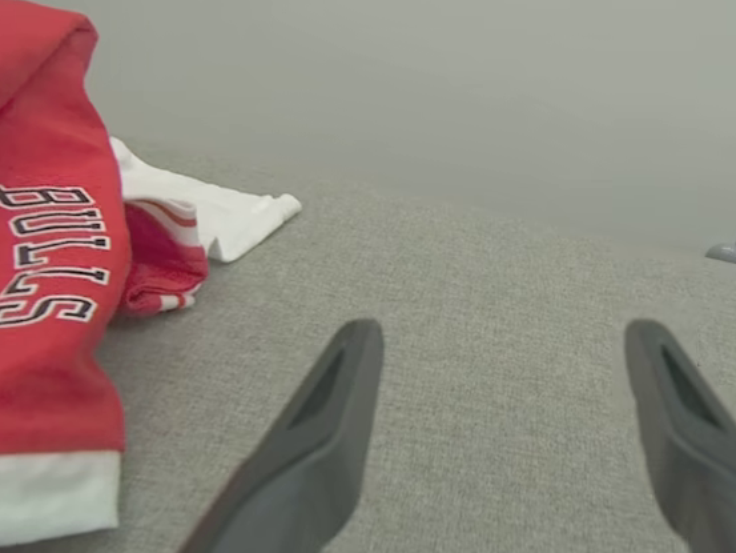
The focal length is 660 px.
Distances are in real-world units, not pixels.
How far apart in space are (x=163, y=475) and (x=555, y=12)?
0.534 meters

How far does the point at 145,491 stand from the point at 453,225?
219mm

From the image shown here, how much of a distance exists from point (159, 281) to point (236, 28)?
0.486 m

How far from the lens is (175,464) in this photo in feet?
0.729

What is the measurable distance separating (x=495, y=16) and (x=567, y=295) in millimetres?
386

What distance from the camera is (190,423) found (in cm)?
23.6

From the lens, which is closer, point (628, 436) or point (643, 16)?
point (628, 436)

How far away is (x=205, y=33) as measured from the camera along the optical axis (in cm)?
70.3

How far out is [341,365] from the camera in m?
0.097

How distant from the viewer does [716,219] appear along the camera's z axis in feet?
2.101

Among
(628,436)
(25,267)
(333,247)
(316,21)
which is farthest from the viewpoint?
(316,21)

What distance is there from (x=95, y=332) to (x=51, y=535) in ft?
0.183

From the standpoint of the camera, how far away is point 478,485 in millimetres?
216

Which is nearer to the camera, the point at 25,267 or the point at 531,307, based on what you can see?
the point at 25,267

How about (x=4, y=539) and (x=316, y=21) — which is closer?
(x=4, y=539)

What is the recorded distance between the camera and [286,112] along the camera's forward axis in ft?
2.368

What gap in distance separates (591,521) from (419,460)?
6.2cm

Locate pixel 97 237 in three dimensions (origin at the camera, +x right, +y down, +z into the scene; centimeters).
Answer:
(-8.0, -1.1, 22.2)

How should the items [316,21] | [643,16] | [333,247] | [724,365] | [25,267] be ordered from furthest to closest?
[316,21] > [643,16] > [333,247] > [724,365] > [25,267]

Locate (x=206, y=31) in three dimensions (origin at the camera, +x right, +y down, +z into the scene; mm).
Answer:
(-154, -242, 702)

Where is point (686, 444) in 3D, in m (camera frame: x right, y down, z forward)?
(0.037, 0.020, 0.071)

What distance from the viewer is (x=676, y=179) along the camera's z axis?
2.070ft

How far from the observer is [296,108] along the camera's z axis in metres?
0.717
